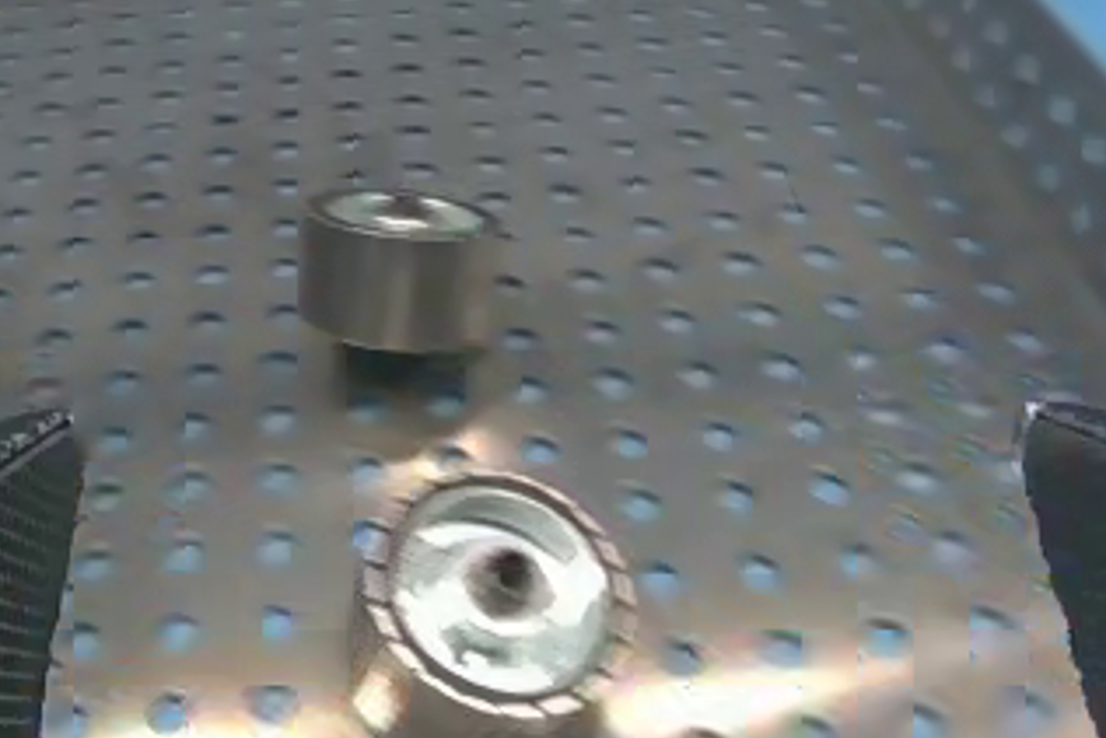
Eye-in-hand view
The real width of the metal roller at column 397, row 260 is roughly 3cm.
